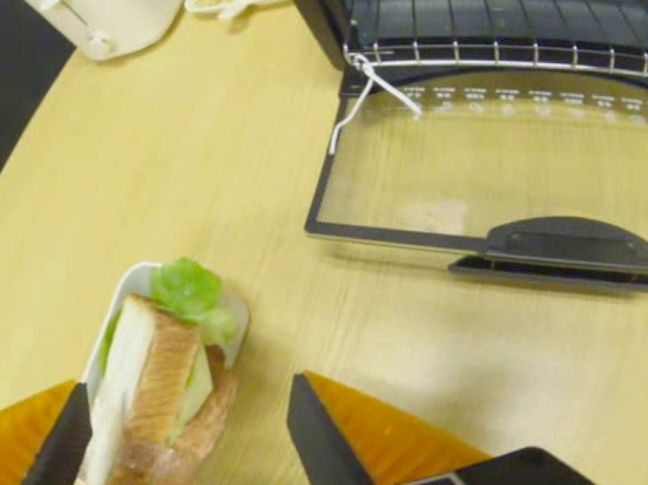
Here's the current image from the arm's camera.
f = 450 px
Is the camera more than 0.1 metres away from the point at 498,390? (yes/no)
yes

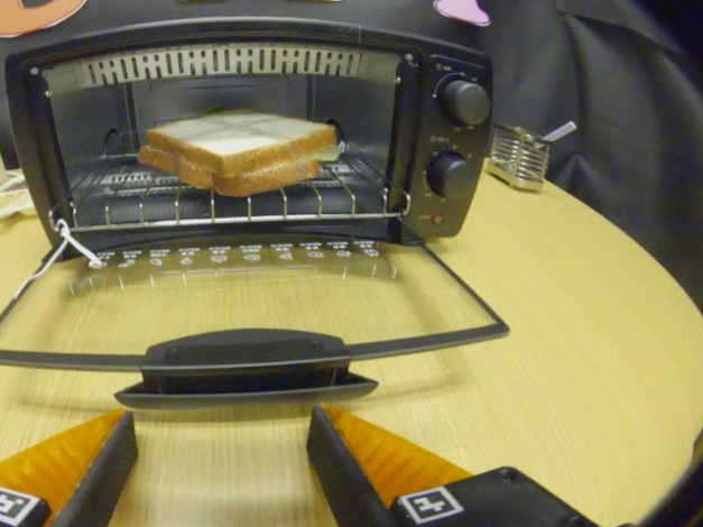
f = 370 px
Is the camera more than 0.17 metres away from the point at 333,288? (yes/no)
yes

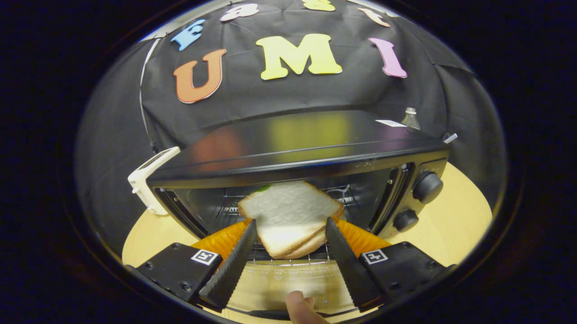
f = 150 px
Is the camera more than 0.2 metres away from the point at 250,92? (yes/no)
yes

